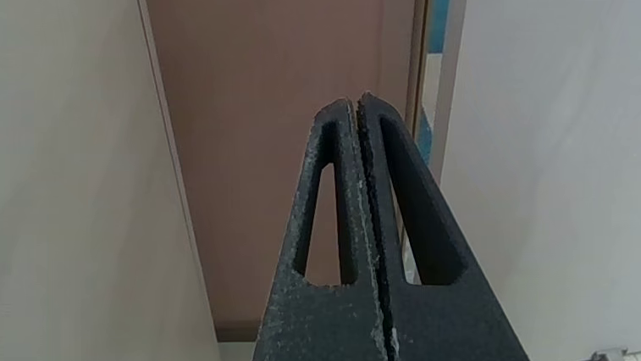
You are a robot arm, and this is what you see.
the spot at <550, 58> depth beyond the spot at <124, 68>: 8 cm.
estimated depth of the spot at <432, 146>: 60 cm.
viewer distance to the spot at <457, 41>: 52 cm.
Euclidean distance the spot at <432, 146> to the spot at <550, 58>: 15 cm.
